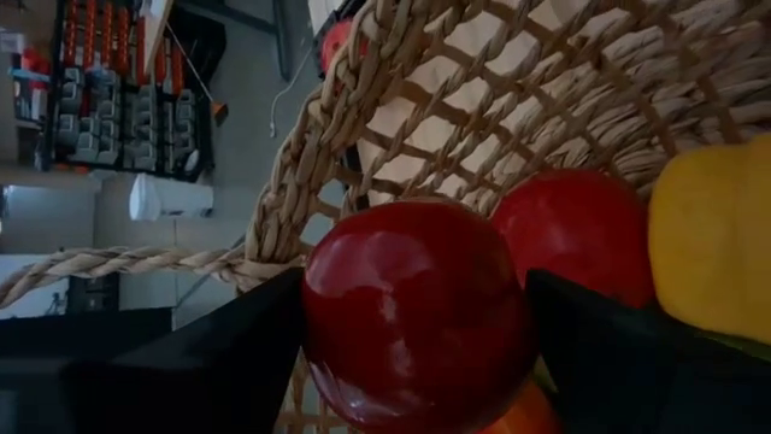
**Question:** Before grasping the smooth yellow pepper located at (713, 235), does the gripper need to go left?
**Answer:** nope

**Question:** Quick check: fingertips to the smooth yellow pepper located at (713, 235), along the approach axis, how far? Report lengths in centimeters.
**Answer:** Roughly 3.5 centimeters.

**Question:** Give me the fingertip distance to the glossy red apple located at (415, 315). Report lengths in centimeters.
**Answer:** The glossy red apple located at (415, 315) is 2.7 centimeters away.

